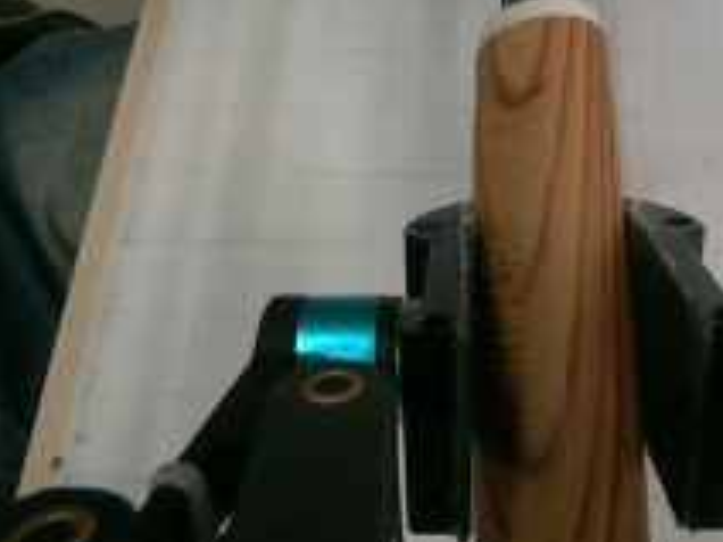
Depth-wise, point column 124, row 444 or point column 424, row 274: which comes first?
Answer:
point column 424, row 274
Depth-wise, point column 247, row 349 or point column 124, row 42: which comes first?
Answer:
point column 247, row 349
Please tell me the depth of point column 206, row 345 as seen from the camera. Report lengths in millimeters. A rough figure will do.
Answer:
186 millimetres
distance camera point column 301, row 281
Report lengths in millimeters. A rough figure will do.
Answer:
188 millimetres
